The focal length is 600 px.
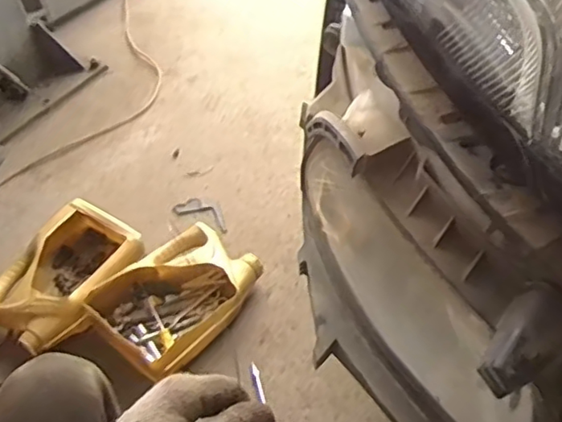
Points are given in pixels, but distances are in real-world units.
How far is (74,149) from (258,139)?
1.560 feet

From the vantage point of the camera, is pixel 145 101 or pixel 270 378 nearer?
pixel 270 378

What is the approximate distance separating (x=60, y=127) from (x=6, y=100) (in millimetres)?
269

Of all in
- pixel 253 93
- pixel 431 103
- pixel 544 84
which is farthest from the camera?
pixel 253 93

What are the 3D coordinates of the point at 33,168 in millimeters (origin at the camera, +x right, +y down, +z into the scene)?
(-615, -105, 1517)

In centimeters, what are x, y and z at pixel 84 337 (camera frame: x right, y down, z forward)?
(-36.9, 23.7, 114.5)

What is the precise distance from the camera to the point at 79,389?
589 mm

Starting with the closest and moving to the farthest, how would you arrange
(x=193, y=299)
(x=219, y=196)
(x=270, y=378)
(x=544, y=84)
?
(x=544, y=84)
(x=270, y=378)
(x=193, y=299)
(x=219, y=196)

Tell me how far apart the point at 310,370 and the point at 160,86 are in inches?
38.25

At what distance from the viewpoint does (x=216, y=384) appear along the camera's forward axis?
0.414 meters

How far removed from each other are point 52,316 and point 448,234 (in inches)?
38.38

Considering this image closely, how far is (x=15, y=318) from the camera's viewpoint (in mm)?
1128

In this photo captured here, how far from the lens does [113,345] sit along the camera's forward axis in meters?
1.143

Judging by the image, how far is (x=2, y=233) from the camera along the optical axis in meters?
1.403

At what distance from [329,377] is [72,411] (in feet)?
1.855

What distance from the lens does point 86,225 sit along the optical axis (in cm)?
134.1

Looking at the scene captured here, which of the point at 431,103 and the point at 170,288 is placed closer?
the point at 431,103

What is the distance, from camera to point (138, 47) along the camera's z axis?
180.9cm

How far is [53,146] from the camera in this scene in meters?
1.551

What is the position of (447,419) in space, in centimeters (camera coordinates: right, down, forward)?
(9.6, 12.0, 33.9)

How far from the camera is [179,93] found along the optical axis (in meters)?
1.679

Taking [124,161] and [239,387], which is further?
[124,161]

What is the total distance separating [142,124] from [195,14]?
1.618 feet
